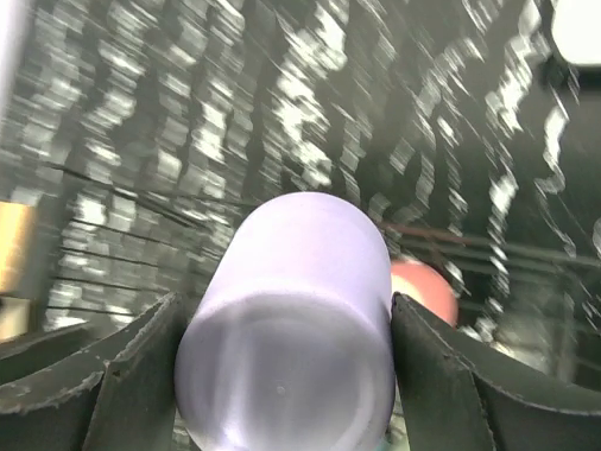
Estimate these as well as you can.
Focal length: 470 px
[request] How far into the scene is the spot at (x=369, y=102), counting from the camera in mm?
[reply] approx. 488 millimeters
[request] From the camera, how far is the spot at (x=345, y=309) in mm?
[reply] approx. 118 millimeters
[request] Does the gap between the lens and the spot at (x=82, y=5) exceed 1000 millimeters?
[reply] no
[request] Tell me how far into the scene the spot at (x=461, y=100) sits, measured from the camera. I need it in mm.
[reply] approx. 453 millimeters
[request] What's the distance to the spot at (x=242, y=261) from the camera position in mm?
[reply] approx. 139 millimeters
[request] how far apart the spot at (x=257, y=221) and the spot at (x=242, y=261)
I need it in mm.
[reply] approx. 35 millimeters
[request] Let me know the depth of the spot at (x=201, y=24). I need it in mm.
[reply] approx. 592 millimeters
